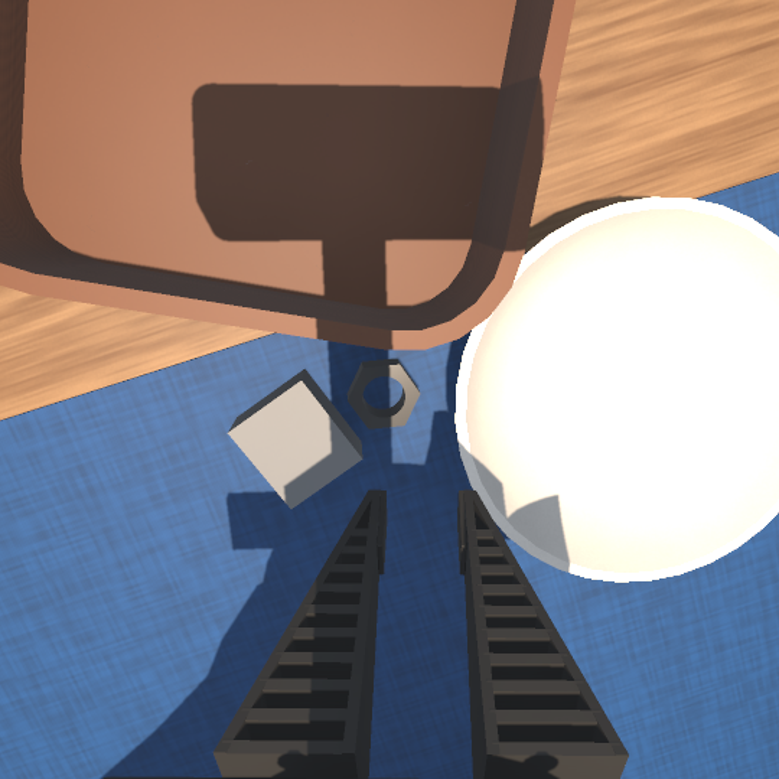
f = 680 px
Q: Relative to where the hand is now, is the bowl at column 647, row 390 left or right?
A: Right
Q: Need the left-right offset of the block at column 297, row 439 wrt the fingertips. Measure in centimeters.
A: Left by 3.6 centimeters
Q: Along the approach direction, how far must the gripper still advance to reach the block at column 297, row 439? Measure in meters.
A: 0.043 meters
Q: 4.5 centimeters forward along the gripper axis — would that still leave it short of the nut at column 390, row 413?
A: Yes
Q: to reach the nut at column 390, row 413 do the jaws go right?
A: No
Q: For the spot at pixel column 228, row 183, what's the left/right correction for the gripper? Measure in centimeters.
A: Left by 5.5 centimeters
